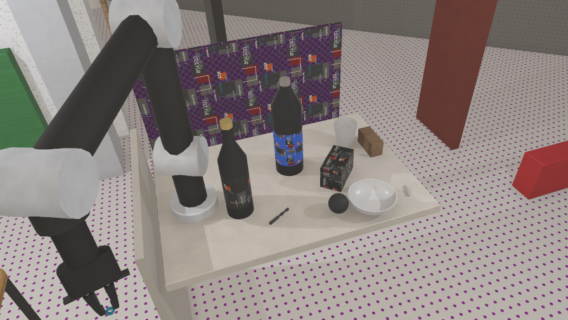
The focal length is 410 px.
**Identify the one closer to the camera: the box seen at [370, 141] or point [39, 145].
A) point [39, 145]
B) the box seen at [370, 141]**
A

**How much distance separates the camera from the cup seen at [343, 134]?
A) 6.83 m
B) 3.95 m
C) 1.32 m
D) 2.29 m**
C

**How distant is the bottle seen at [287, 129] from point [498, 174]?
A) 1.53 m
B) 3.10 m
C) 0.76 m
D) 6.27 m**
A

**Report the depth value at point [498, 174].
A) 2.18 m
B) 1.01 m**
A

